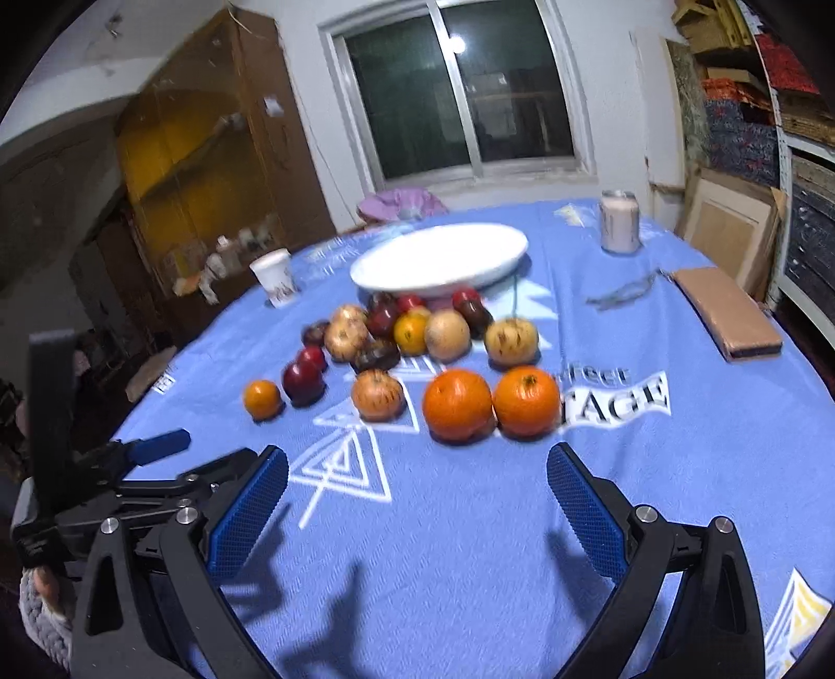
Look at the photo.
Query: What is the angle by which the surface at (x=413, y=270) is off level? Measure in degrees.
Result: 3
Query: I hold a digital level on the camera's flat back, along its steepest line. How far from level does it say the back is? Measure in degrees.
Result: 59
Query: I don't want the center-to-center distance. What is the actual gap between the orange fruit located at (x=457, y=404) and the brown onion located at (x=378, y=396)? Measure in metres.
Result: 0.032
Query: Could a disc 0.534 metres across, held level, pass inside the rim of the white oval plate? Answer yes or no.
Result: no
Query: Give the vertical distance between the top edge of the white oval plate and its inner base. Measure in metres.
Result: 0.031
